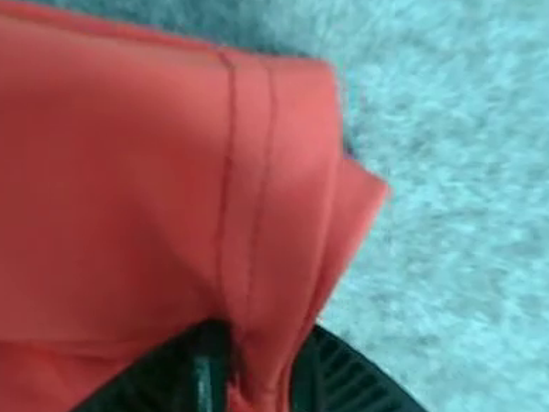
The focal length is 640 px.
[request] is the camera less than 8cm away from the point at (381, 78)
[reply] Nope.
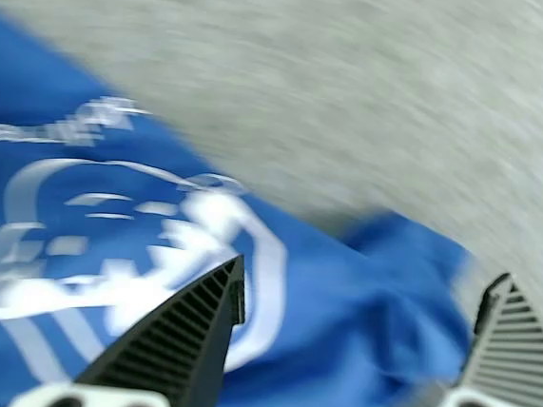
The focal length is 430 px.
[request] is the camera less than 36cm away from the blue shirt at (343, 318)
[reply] Yep.
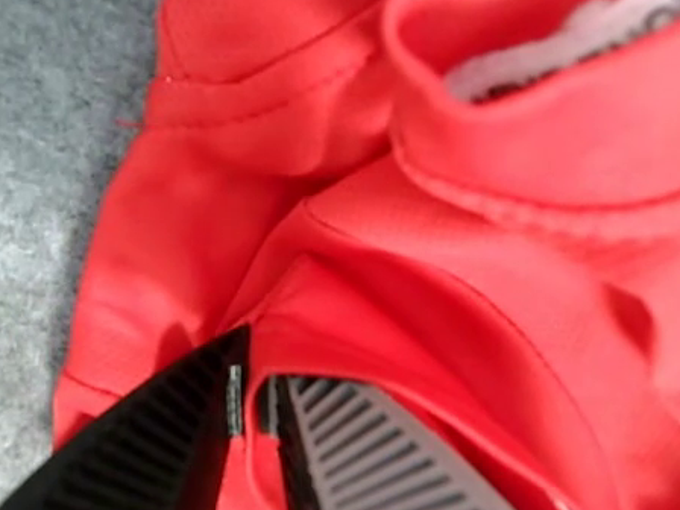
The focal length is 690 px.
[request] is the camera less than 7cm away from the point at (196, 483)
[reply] Nope.
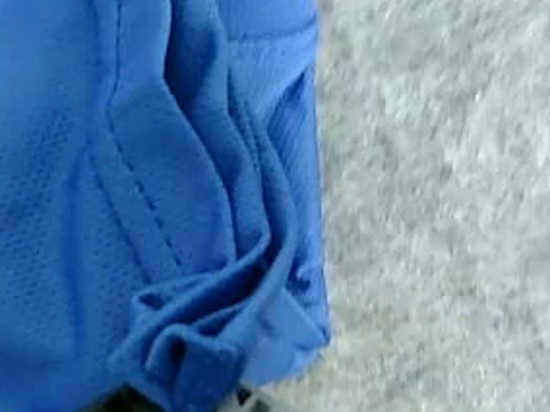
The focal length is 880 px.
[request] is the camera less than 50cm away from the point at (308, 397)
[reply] Yep.
